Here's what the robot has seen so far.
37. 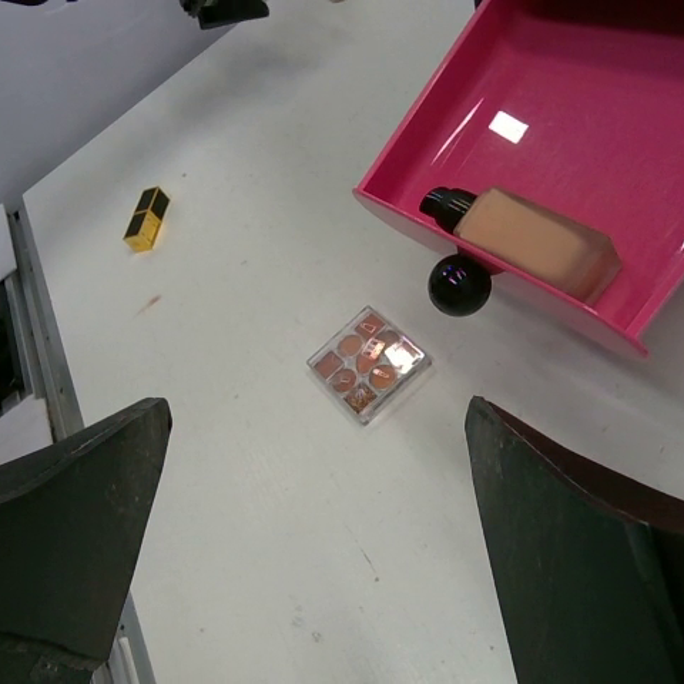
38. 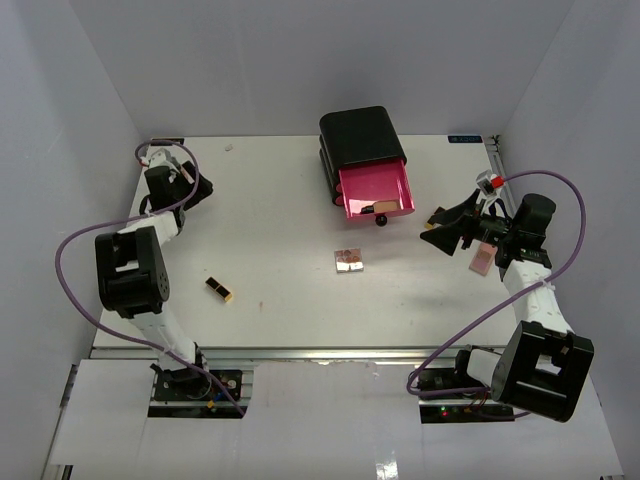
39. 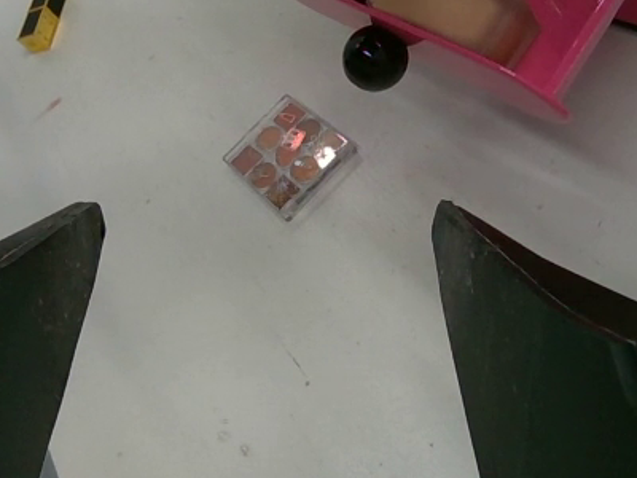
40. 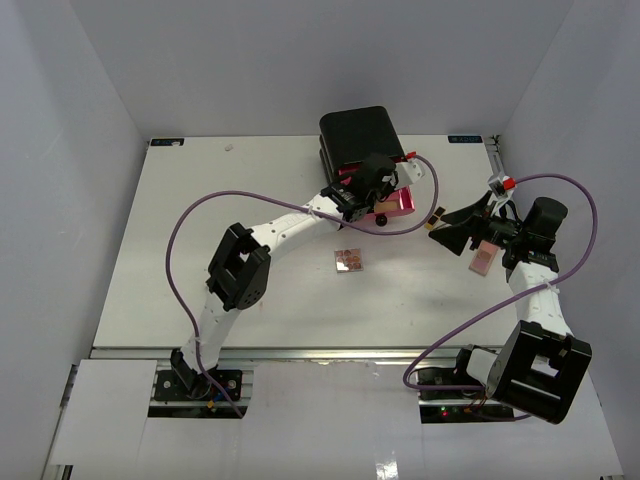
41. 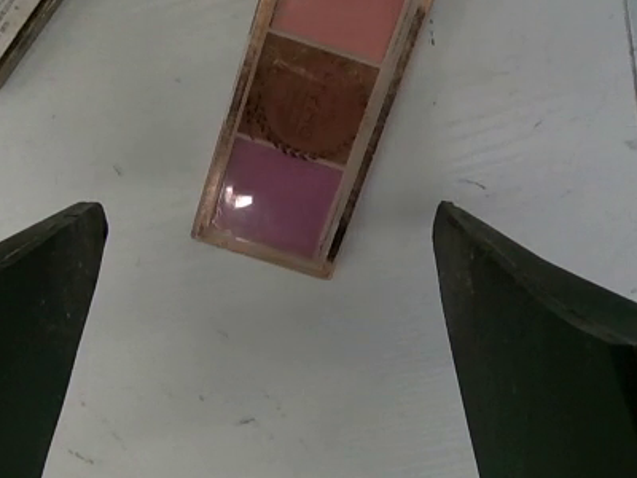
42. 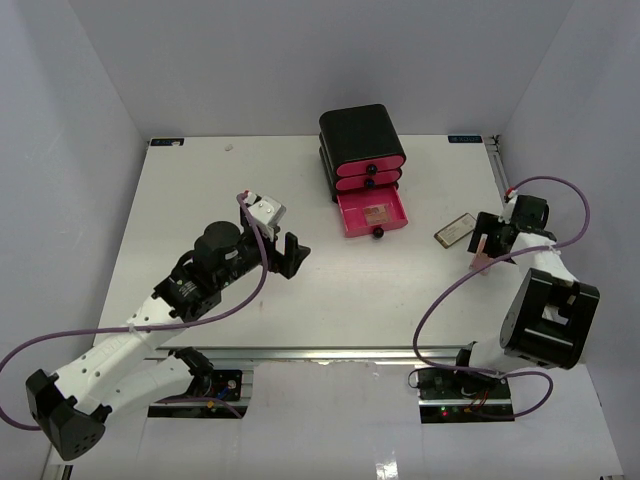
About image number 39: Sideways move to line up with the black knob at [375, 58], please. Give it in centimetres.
4.2 to the right
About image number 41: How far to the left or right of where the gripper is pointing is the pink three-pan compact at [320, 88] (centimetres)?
1.4 to the right
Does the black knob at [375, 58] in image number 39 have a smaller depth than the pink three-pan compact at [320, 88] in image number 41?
no
